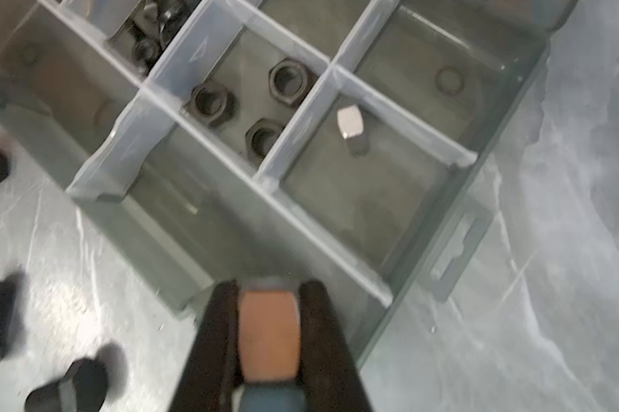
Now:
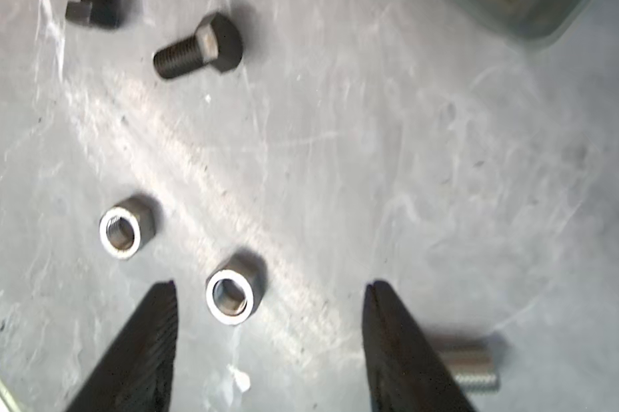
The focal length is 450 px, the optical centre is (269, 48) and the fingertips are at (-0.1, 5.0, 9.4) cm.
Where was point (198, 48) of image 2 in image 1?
[60, 401]
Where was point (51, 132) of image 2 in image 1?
out of view
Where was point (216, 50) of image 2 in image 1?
[74, 406]
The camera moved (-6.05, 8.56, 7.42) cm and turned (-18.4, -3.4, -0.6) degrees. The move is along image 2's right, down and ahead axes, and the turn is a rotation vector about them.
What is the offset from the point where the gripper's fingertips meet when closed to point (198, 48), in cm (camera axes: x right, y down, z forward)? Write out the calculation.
Match in image 1: (60, 401)
Lens distortion: small, but non-square pixels can throw off triangulation
Depth ~ 20.5 cm
Right of the camera = (x - centre x) * depth / focal length = (198 - 269) * 20.5 / 450 = -3.2 cm
Down from the camera = (y - centre y) * depth / focal length = (48 - 48) * 20.5 / 450 = 0.0 cm
From the fingertips = (right, down, depth) - fingertips = (-3.2, 0.0, 20.5) - (-0.1, 5.0, 9.4) = (-3.1, -5.0, 11.1) cm
Would the fingertips close on that exact spot? no
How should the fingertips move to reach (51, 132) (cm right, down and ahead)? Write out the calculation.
Match in image 1: out of view, so can't triangulate
Depth ~ 24.7 cm
Right of the camera ~ -11.9 cm
Down from the camera ~ 4.3 cm
From the fingertips = (right, down, depth) - fingertips = (-11.9, 4.3, 24.7) - (-0.1, 5.0, 9.4) = (-11.8, -0.7, 15.3) cm
Would the fingertips close on that exact spot? no
